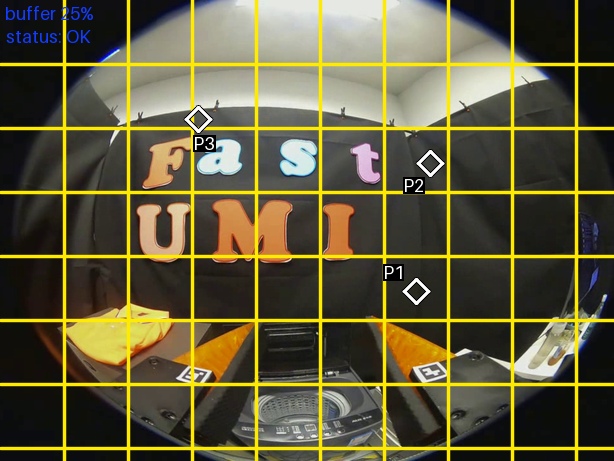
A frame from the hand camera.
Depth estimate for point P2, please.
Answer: Approximately 41.1 in.
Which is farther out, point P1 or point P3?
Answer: Point P1.
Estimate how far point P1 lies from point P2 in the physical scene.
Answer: Approximately 35.9 in.
